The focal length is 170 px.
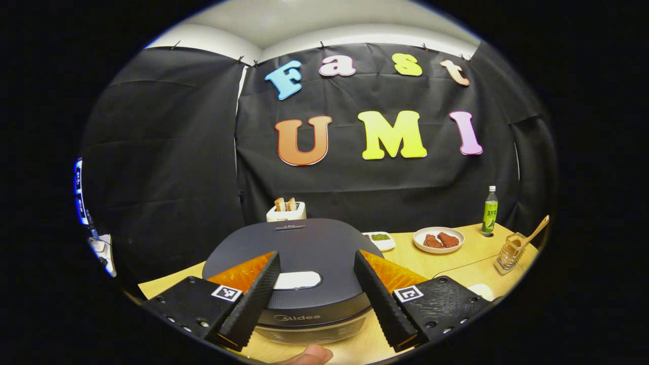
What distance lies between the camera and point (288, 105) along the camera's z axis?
2.638 feet

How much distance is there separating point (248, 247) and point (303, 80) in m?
1.00

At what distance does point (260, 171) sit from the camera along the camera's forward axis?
0.81m

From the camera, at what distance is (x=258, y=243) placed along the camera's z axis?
7.70 inches

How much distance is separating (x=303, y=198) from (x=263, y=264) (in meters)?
0.69

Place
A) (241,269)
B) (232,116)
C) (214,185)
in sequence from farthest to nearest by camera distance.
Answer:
(232,116)
(214,185)
(241,269)

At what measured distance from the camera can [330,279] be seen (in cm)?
12.1

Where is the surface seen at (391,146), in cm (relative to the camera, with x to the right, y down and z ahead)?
(32.7, -21.9, 73.7)

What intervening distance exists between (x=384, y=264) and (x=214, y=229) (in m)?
0.88

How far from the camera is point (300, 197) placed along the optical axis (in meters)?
0.80

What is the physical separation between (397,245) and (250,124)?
3.307 ft

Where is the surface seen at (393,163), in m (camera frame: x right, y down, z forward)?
(0.333, -0.120, 0.739)

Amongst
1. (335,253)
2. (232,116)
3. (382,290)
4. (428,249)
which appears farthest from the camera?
(232,116)

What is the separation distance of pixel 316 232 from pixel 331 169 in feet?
1.89

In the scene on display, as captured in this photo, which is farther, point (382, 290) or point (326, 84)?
point (326, 84)

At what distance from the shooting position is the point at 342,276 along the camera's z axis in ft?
0.41

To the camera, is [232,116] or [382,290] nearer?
[382,290]

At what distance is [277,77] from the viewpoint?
0.79 metres

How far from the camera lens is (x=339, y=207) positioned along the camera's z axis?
78.2cm

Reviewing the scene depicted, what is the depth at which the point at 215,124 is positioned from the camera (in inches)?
27.14

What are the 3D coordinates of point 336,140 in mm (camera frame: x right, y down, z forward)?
(57, -256, 782)

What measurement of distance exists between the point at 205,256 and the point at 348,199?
84.4 cm
